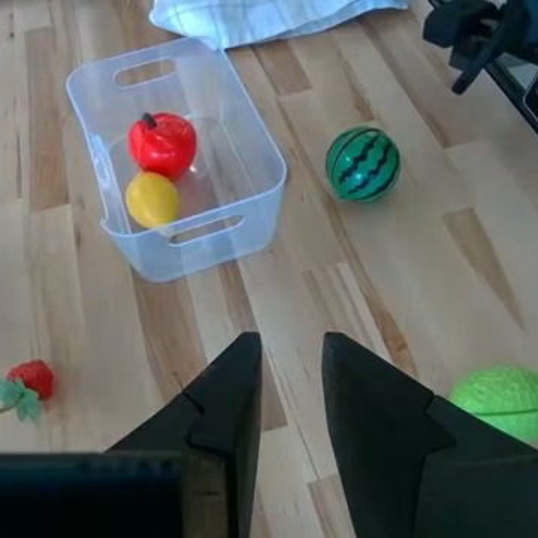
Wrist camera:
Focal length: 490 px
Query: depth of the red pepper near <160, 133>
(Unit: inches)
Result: Roughly 16.1in.
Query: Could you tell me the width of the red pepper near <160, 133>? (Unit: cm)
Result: 5.7cm
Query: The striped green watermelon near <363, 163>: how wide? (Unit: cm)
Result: The striped green watermelon near <363, 163>: about 6.0cm.
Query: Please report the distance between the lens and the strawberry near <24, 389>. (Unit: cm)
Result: Its depth is about 33.2cm.
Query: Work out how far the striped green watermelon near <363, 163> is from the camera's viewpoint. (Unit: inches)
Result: The camera is 15.6in from the striped green watermelon near <363, 163>.
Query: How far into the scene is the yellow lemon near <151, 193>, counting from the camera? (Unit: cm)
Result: Approximately 39.1cm.
